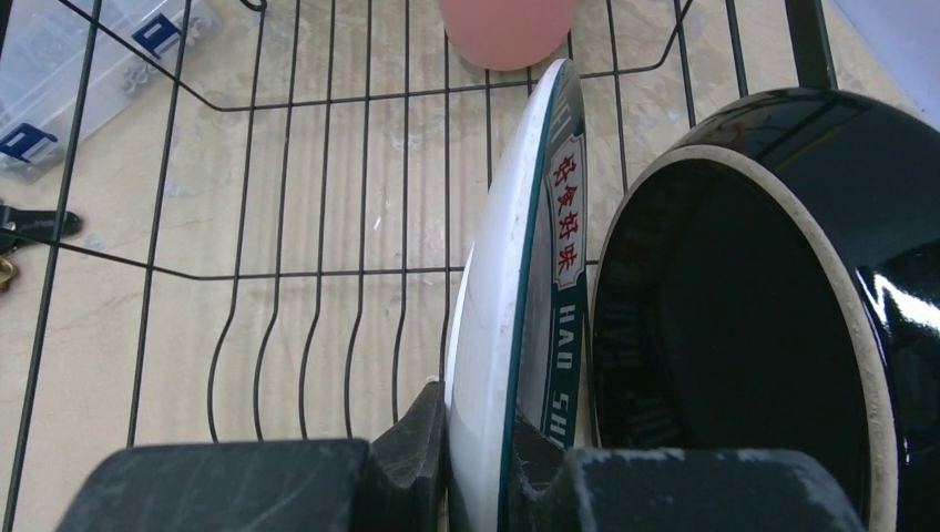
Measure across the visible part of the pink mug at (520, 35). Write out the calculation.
Actual span ≈ 7.0 cm
Edges: (448, 35), (565, 35)
Span in pixels = 565 − 448 = 117 px
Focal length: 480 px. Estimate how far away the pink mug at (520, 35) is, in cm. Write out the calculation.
Distance from the camera = focal length × actual span / span in pixels = 480 × 7.0 / 117 = 28.7 cm
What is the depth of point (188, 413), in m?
0.307
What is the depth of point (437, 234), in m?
0.303
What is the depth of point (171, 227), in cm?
33.8
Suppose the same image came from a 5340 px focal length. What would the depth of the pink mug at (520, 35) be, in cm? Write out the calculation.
Distance from the camera = focal length × actual span / span in pixels = 5340 × 7.0 / 117 = 319.5 cm
